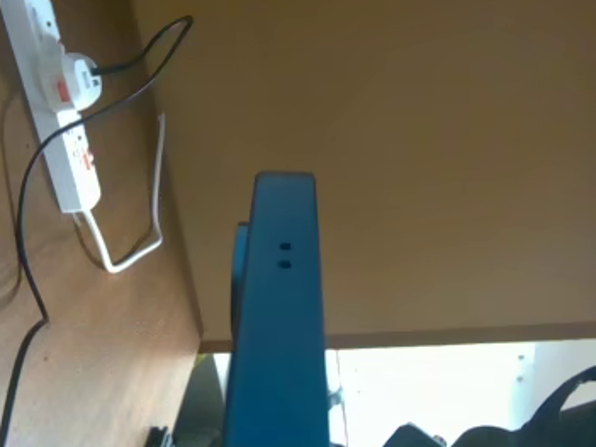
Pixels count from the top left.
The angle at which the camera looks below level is 4°.
